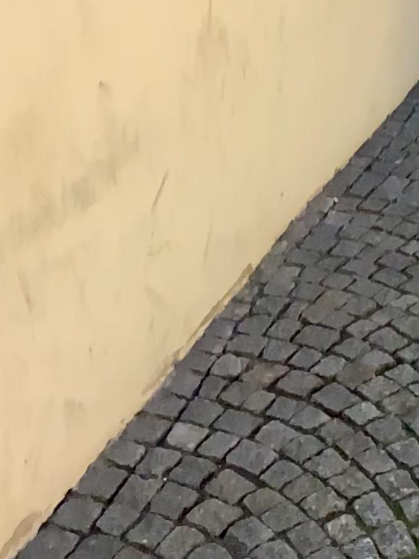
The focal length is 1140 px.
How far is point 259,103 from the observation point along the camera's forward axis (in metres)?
2.30

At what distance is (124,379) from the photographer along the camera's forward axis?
188 centimetres

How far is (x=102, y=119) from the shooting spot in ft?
5.68

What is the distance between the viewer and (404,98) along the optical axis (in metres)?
3.20

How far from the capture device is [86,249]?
173cm

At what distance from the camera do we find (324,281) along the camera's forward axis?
228 cm

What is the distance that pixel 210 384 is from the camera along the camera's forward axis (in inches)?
77.8

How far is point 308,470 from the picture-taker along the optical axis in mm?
1734

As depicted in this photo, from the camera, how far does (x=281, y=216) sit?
2483 mm
